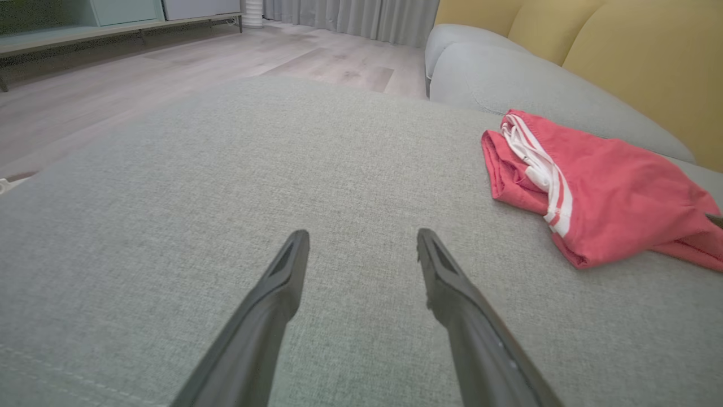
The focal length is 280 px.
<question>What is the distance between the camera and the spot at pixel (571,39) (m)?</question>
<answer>Approximately 1.354 meters.</answer>
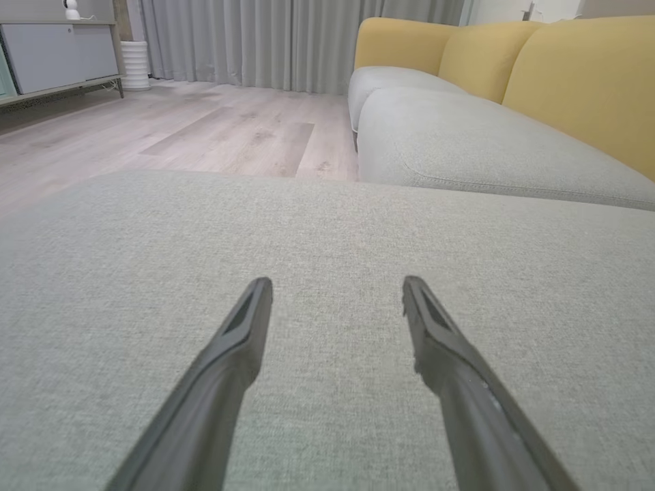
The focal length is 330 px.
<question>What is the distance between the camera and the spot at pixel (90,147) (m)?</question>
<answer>Approximately 1.557 meters.</answer>
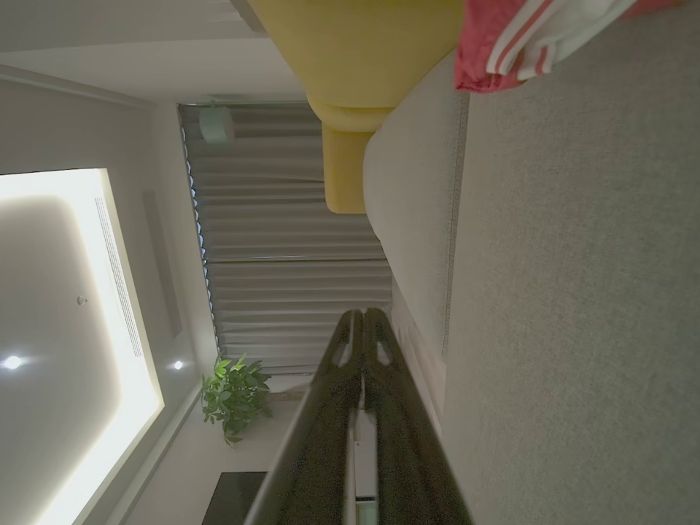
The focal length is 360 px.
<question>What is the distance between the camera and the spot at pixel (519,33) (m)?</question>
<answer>Approximately 0.149 meters.</answer>
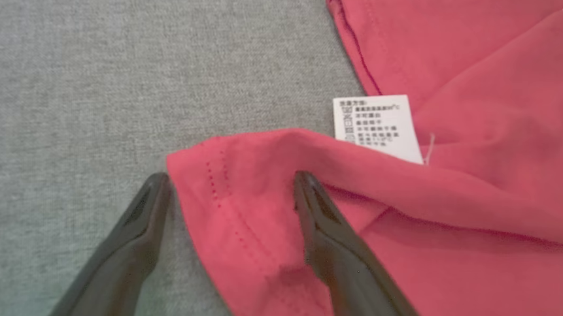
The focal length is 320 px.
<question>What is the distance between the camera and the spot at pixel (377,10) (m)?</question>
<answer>Approximately 0.154 meters.</answer>
